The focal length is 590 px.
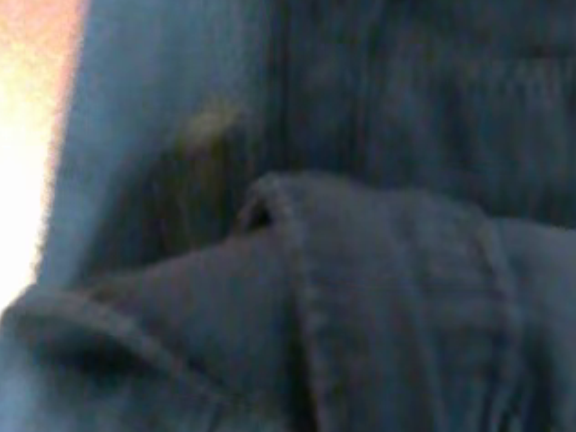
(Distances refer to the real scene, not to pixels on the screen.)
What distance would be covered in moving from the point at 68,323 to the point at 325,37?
8.7 cm

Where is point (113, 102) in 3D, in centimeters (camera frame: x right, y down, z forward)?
(-3.6, -2.4, 13.4)

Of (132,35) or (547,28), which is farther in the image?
(547,28)

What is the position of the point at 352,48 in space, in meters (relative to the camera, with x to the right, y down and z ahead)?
(0.016, -0.041, 0.147)

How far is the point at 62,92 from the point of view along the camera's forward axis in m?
0.132

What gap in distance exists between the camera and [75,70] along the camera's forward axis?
132 millimetres

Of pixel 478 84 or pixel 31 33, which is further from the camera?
pixel 478 84

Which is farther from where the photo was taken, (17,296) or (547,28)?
(547,28)

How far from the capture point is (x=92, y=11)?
131mm

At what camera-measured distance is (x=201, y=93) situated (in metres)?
0.140

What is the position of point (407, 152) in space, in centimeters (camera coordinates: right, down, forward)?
(3.1, -1.7, 15.3)

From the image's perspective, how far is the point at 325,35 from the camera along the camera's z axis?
145 millimetres

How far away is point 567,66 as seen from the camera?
6.34 inches

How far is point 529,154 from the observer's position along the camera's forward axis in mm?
162

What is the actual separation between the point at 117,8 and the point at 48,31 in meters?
0.014

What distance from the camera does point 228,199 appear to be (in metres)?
0.144

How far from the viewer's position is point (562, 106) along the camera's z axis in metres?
0.162

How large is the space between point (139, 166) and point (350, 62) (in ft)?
0.183

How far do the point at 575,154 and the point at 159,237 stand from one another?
0.389ft
